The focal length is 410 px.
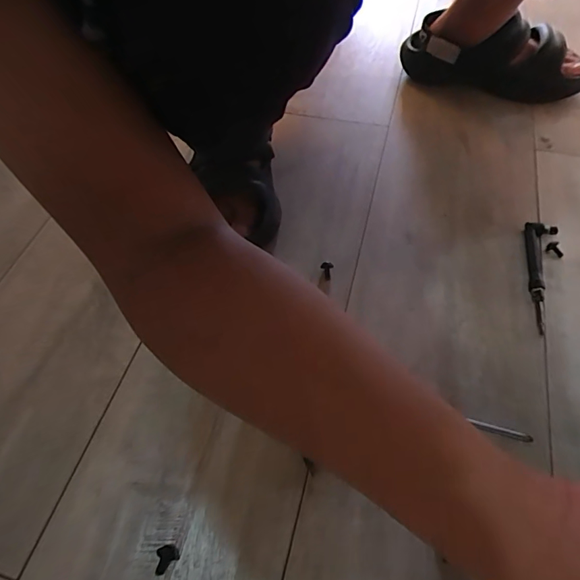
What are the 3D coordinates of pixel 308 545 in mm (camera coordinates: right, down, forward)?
(15, 206, 328)

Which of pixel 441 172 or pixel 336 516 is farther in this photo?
pixel 441 172

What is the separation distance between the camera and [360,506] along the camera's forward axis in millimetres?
341

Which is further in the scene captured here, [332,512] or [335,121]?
[335,121]

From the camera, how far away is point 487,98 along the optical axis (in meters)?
0.629

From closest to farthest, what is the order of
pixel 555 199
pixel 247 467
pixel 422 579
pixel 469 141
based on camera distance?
pixel 422 579 → pixel 247 467 → pixel 555 199 → pixel 469 141

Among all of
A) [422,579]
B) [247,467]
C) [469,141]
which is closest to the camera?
[422,579]

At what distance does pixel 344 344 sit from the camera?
0.712 ft

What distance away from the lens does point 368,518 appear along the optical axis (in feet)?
1.103

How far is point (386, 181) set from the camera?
1.787ft

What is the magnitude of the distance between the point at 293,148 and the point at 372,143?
114 mm

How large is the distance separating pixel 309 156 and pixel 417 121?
17.4 cm

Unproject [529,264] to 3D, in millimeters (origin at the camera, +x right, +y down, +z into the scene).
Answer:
(268, -28, 455)

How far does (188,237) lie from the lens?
0.241 m

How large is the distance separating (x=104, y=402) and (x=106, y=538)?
12.3cm

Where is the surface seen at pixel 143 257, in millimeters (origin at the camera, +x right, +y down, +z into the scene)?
(-86, -19, 238)

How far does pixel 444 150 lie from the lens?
567 millimetres

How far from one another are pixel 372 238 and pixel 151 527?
1.225 ft

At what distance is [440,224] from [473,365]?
0.183 metres

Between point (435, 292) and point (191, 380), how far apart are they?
31.3cm

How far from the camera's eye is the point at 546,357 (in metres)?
0.400

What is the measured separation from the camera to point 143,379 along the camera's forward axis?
1.364 ft

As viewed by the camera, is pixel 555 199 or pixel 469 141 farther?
pixel 469 141
